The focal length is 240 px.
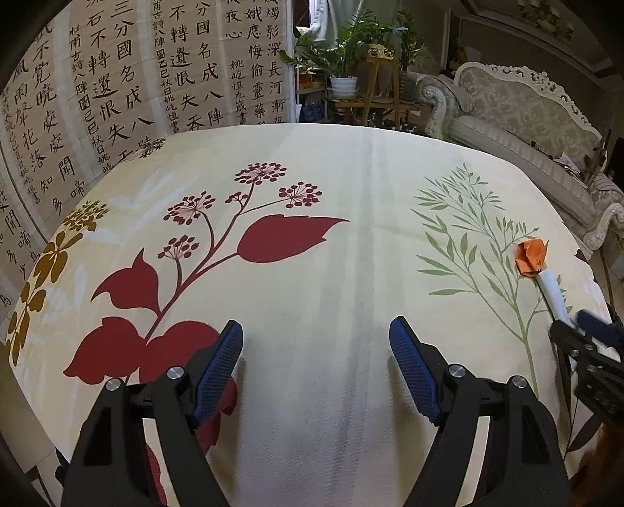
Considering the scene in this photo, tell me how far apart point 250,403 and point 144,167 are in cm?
38.7

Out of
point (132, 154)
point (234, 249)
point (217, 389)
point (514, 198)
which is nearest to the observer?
point (217, 389)

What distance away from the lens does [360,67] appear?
101.5 centimetres

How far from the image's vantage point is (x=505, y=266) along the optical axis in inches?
6.36

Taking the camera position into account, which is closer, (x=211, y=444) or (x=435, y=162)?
(x=211, y=444)

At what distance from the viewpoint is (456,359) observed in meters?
0.12

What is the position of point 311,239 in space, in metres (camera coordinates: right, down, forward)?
(-0.003, -0.017, 0.179)

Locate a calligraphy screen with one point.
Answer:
(117,78)

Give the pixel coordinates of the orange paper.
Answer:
[530,254]

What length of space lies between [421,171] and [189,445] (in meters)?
0.32

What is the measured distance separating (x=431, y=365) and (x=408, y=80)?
1585 millimetres

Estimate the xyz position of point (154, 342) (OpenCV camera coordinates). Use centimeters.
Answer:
(-10.3, 5.1, 12.1)

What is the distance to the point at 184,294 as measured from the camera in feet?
0.48

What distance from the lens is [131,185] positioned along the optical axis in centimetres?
25.7

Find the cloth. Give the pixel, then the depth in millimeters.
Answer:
[312,164], 262 millimeters

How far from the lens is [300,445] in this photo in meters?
0.09

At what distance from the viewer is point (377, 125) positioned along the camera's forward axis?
126.7 cm

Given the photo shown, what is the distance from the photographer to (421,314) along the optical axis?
137mm

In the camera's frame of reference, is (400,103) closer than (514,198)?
No

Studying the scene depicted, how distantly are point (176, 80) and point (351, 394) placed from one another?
1.01 metres
